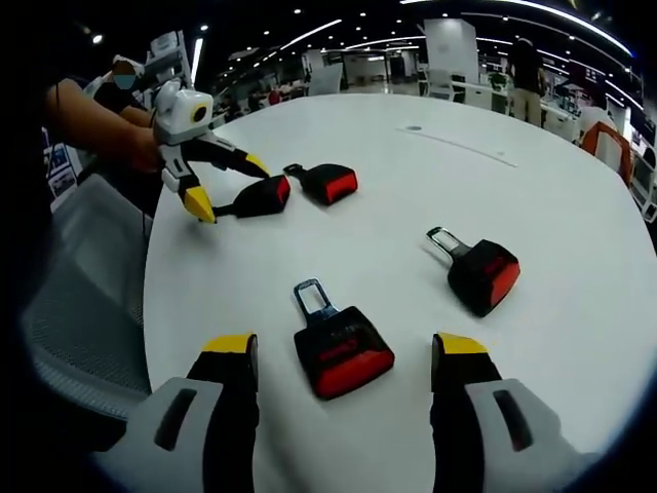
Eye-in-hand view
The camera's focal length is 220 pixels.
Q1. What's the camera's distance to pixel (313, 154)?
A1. Pixel (313, 154) appears at a camera distance of 15.8 inches.

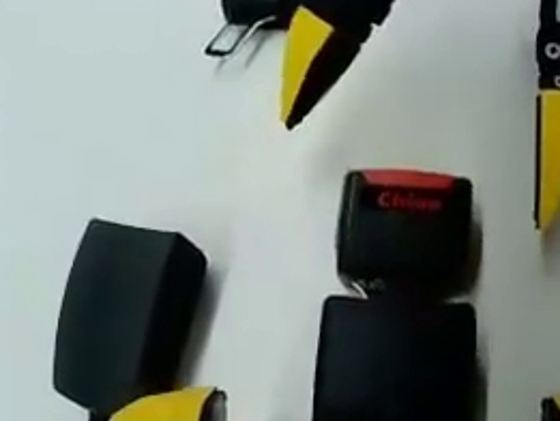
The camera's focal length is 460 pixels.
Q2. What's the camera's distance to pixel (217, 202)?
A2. Pixel (217, 202) appears at a camera distance of 8.1 inches.

